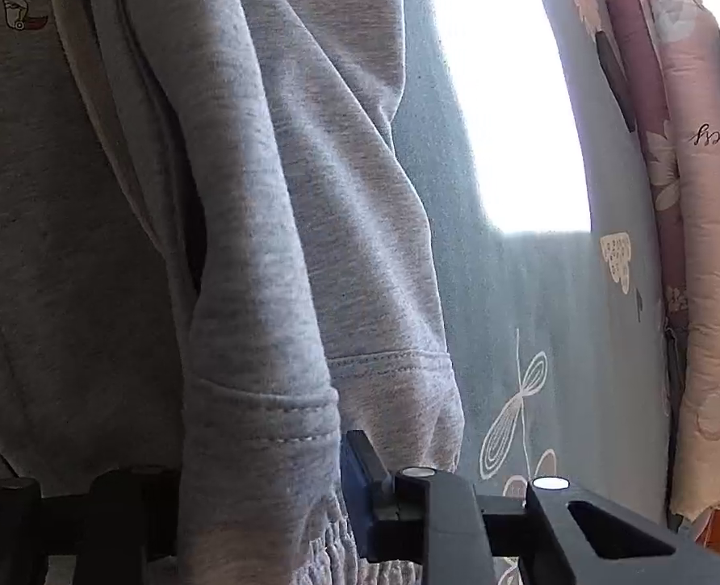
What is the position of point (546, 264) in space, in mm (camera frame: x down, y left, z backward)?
(-21, -139, -434)

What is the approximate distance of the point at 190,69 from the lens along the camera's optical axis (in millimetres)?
94

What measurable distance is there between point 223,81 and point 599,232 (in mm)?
546

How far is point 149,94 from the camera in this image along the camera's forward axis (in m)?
0.100

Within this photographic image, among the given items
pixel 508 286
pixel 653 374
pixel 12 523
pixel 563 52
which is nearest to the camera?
pixel 12 523

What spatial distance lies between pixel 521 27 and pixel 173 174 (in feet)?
1.515

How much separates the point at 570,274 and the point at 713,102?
557mm

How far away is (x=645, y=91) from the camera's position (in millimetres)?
864

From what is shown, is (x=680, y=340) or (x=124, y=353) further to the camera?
(x=680, y=340)

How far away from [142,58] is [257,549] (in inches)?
3.47

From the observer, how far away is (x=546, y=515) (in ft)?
0.249

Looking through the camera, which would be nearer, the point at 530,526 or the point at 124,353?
the point at 530,526

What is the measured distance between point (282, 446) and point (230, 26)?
0.072 m

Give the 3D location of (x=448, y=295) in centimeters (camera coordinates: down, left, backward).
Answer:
(0.2, -4.4, -30.0)

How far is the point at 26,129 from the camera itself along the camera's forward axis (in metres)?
0.115

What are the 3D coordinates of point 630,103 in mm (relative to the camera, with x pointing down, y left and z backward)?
(-293, -427, -843)

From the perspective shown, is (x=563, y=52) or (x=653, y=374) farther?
(x=653, y=374)

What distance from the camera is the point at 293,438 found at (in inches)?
3.55

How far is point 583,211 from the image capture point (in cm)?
52.9

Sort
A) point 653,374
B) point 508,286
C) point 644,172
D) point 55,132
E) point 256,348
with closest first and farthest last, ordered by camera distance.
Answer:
point 256,348 < point 55,132 < point 508,286 < point 653,374 < point 644,172

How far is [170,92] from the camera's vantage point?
3.77 inches

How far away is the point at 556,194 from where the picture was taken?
469 mm

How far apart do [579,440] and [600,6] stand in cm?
69.4
